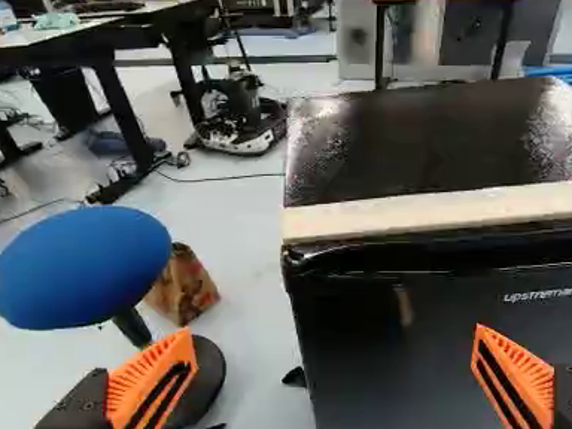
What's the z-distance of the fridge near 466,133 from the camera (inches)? around 16.6 in
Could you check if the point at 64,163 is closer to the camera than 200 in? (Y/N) Y
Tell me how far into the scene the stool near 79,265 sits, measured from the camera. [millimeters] around 639 mm
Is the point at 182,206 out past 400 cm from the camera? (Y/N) N
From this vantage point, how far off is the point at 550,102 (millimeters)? around 475 mm
